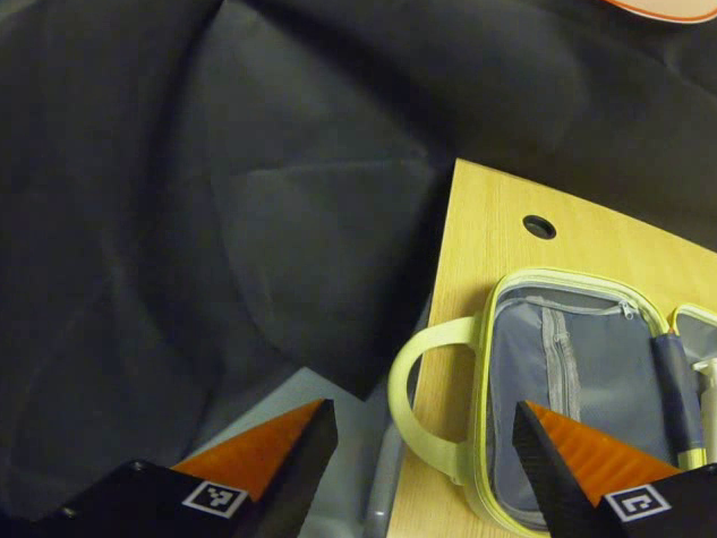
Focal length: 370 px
> Looking from the camera, how much further away is the spot at 356,513 than the spot at 291,103 (metres)?
0.370 m
> depth check: the spot at 628,489 vs the spot at 579,291, which is farther
The spot at 579,291
> what is distance of the spot at 645,135 to the camera
In metres, please.
0.391 m
> How much farther away does the spot at 236,121 sit than the spot at 296,40 (metres)?
0.063 m
> Next, the distance between the spot at 579,291 and the spot at 628,489. In metres, please.
0.343 m
> Tell me how far it is between the spot at 291,103 and the spot at 236,121. In metres, please.
0.089 m
> How far does the spot at 296,40 sit from the spot at 645,135 (metres)?
0.551 m
